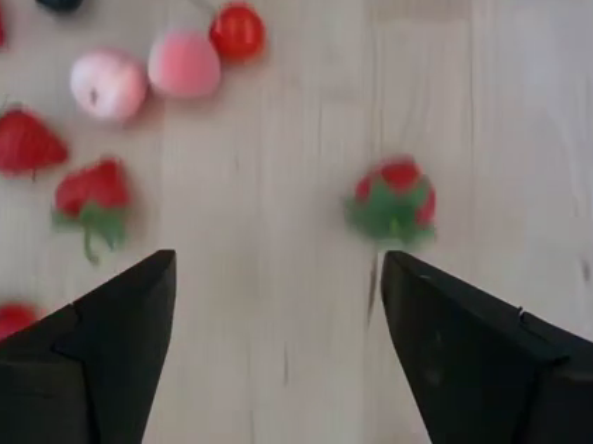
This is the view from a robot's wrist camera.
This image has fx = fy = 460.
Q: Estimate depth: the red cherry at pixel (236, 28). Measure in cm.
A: Approx. 19.9 centimetres
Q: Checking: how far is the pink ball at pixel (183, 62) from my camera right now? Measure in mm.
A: Approx. 191 millimetres
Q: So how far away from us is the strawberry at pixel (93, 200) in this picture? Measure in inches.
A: Approx. 7.6 inches
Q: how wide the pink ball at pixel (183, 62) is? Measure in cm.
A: Approx. 3.1 centimetres
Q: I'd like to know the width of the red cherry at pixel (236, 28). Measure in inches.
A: Approx. 0.9 inches
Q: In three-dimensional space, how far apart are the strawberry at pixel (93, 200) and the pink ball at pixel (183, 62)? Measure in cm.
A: Approx. 7.0 centimetres
